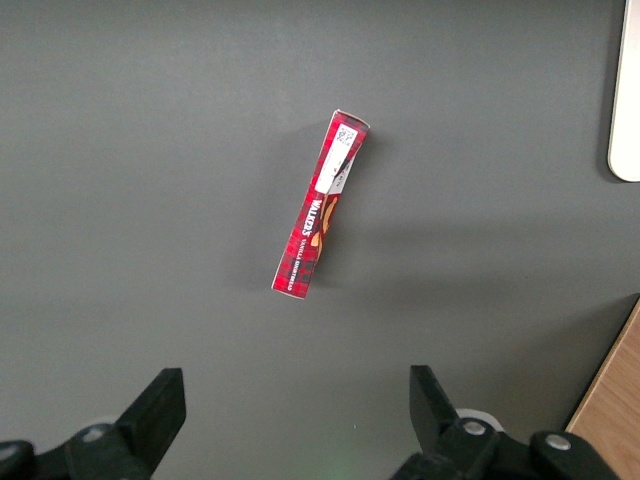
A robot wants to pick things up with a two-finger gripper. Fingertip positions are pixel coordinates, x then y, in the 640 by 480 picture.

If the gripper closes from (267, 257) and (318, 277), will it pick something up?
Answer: No

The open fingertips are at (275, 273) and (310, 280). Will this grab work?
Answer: No

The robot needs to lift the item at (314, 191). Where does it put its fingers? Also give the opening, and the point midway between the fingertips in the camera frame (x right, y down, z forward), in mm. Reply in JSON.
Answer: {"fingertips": [[285, 192], [346, 200]], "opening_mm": 69, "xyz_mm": [-7, -55, 438]}

